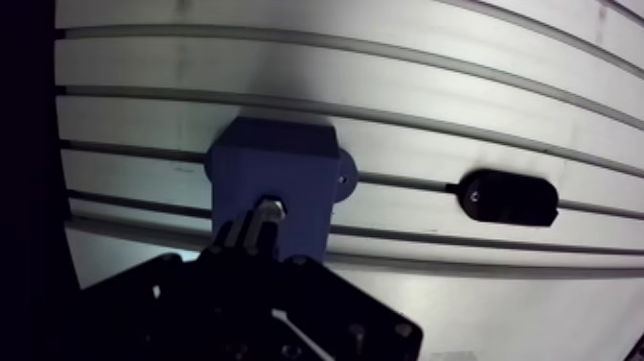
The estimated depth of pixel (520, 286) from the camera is 325mm.
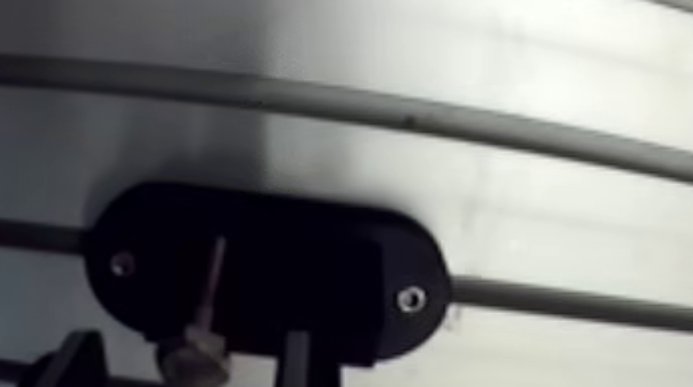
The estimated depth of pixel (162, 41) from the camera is 198mm.
